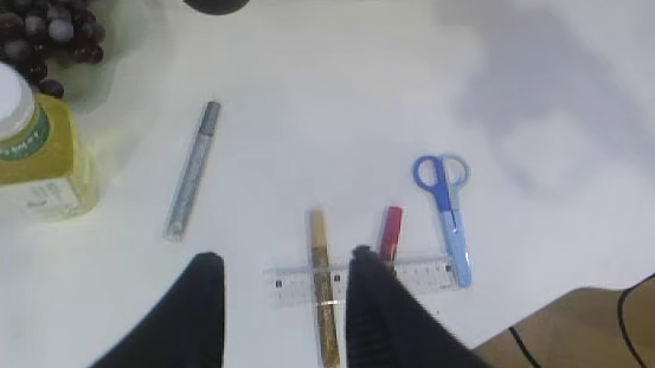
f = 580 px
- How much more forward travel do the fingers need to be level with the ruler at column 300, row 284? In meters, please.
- 0.311 m.
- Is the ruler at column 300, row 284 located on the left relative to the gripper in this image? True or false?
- False.
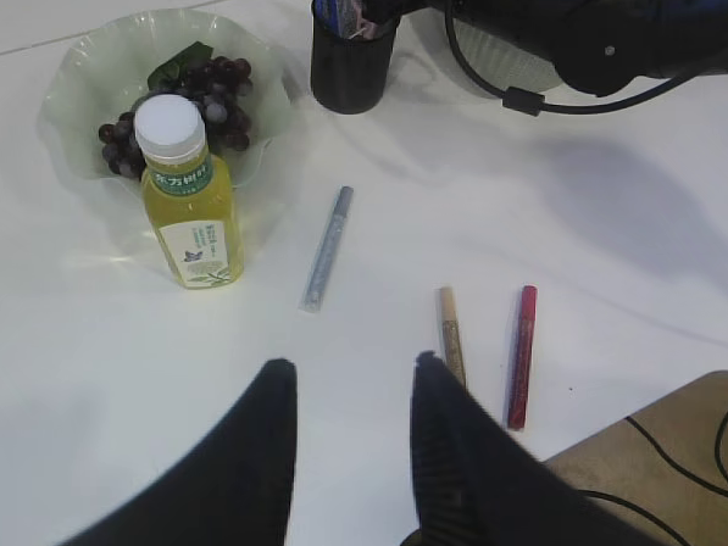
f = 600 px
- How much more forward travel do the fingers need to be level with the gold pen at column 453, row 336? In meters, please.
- 0.353 m.
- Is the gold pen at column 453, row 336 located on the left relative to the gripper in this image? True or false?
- False.
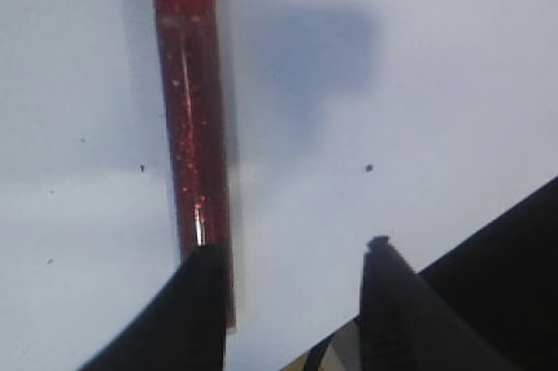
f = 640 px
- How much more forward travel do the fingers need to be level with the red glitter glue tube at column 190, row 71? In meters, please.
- 0.038 m.
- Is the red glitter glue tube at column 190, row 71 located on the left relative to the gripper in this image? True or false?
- True.
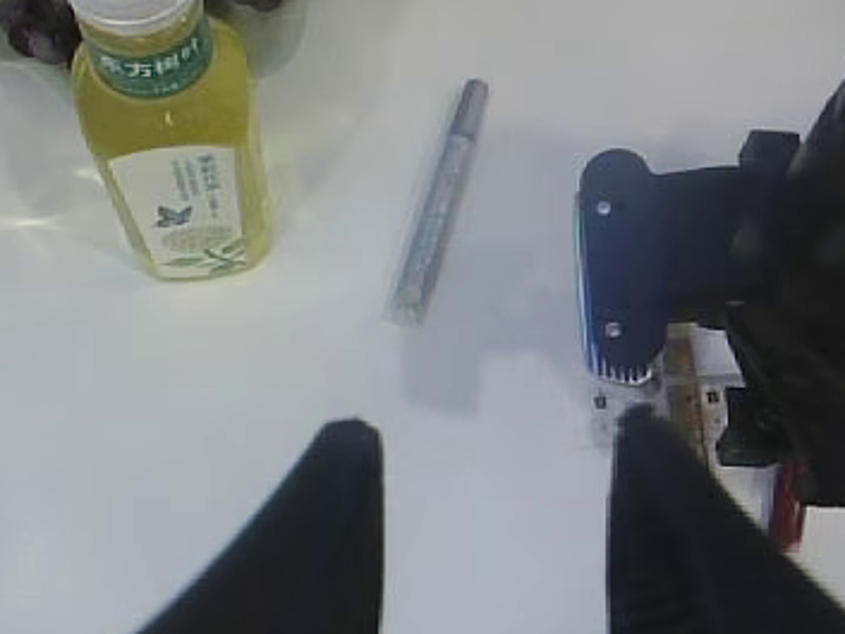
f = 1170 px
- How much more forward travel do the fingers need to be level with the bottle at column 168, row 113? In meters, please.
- 0.287 m.
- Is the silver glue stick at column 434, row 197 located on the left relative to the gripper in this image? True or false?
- True.
